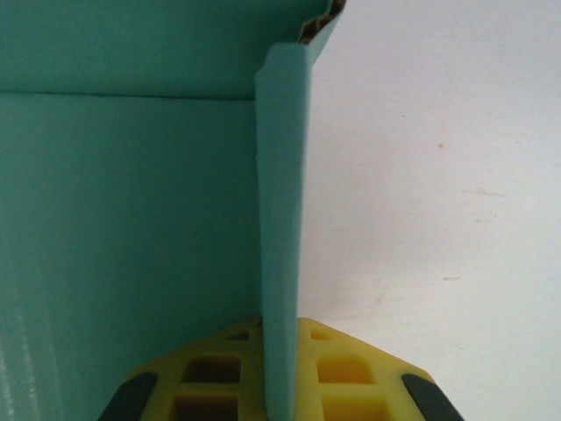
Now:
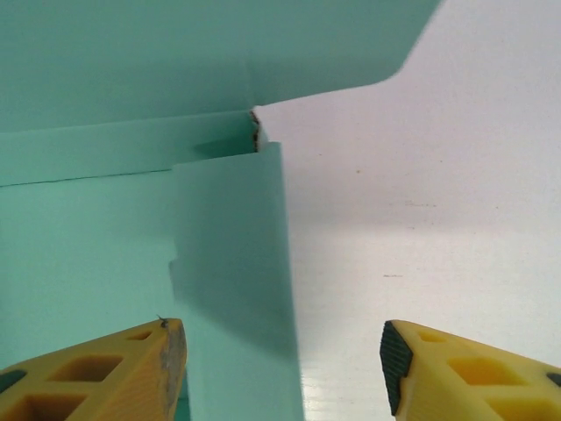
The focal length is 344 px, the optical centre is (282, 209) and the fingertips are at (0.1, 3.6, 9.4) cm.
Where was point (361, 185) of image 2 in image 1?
[440, 165]
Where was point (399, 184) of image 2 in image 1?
[476, 166]
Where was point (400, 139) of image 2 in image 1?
[488, 107]
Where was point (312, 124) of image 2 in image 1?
[402, 68]
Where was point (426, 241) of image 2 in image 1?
[489, 236]
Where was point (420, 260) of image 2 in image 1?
[479, 260]
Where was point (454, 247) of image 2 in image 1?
[512, 243]
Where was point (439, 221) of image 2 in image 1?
[504, 213]
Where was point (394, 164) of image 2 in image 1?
[476, 140]
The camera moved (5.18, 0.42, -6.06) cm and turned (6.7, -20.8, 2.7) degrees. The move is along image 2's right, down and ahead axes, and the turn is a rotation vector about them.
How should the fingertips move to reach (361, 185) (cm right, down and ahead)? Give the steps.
In image 1: (440, 165)
Lens distortion: small
Corrected for the turn = (440, 165) rotated by (-6.7, 20.8, -2.7) degrees = (626, 186)
Disparity in x = 626 − 361 = 265 px
Pixels from centre = 626 − 282 = 344 px
Depth = (focal length × move right − pixels from centre × move ahead) / disparity = (344 × 5.18 − 344 × (-6.06)) / 265 = (1781.92 − (-2084.64)) / 265 = 3866.56 / 265 = 14.6 cm
Right of the camera = (x − centre x) × depth / focal length = (361 − 282) × 14.6 / 344 = 3.4 cm
Down from the camera = (y − centre y) × depth / focal length = (185 − 209) × 14.6 / 344 = -1.0 cm
Offset = (right, down, depth) − fingertips = (3.4, -1.0, 14.6) − (0.1, 3.6, 9.4) = (3.3, -4.6, 5.2) cm
Between the fingers? no
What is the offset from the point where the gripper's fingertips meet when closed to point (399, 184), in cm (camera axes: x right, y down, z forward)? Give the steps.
In image 1: (476, 166)
Lens distortion: small
Corrected for the turn = (476, 166) rotated by (-6.7, 20.8, -2.7) degrees = (688, 183)
Disparity in x = 688 − 399 = 289 px
Pixels from centre = 688 − 282 = 406 px
Depth = (focal length × move right − pixels from centre × move ahead) / disparity = (344 × 5.18 − 406 × (-6.06)) / 289 = (1781.92 − (-2460.36)) / 289 = 4242.28 / 289 = 14.7 cm
Right of the camera = (x − centre x) × depth / focal length = (399 − 282) × 14.7 / 344 = 5.0 cm
Down from the camera = (y − centre y) × depth / focal length = (184 − 209) × 14.7 / 344 = -1.1 cm
Offset = (right, down, depth) − fingertips = (5.0, -1.1, 14.7) − (0.1, 3.6, 9.4) = (4.9, -4.7, 5.3) cm
Between the fingers? no
